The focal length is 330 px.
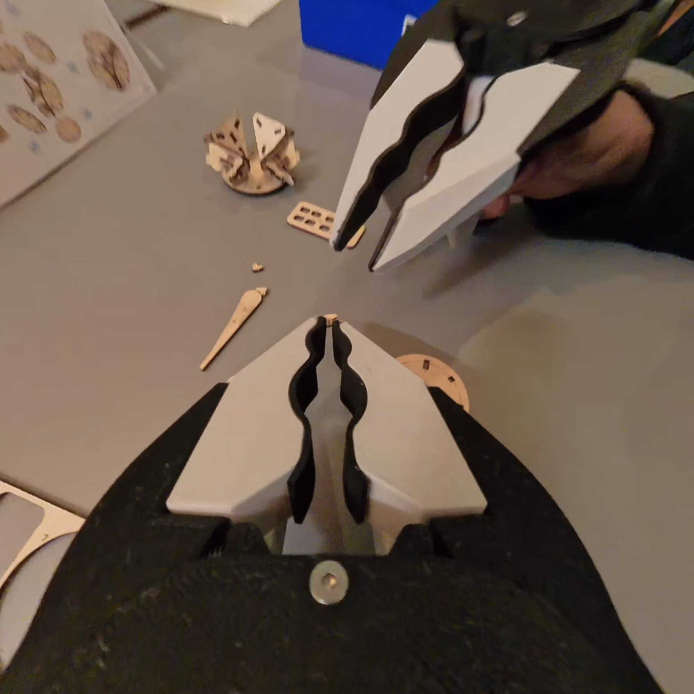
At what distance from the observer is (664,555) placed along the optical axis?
0.158m

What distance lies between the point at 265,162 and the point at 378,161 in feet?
0.419

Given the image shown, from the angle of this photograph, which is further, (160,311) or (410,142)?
(160,311)

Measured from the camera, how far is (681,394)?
202mm

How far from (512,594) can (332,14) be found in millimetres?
470

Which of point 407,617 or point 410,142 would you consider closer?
point 407,617

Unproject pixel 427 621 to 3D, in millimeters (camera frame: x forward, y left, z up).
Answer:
(46, -11, -38)

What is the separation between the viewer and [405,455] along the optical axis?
7.5 centimetres

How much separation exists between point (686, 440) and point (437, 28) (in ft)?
0.803

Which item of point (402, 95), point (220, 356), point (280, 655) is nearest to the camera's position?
point (280, 655)

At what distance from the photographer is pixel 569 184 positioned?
0.694 feet

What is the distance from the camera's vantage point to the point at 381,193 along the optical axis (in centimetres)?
15.0

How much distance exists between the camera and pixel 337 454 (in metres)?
0.167

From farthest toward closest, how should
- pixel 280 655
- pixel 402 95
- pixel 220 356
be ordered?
pixel 220 356
pixel 402 95
pixel 280 655

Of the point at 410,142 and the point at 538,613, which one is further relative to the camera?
the point at 410,142

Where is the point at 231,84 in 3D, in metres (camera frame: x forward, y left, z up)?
(0.326, 0.114, 0.255)

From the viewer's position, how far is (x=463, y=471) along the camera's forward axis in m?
0.072

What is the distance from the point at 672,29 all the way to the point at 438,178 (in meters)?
1.084

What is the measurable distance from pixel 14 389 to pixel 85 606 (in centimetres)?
18.0

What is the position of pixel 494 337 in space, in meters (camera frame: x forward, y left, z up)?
(0.211, -0.091, 0.006)

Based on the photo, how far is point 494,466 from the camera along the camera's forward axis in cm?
7.3

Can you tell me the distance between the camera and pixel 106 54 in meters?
0.267
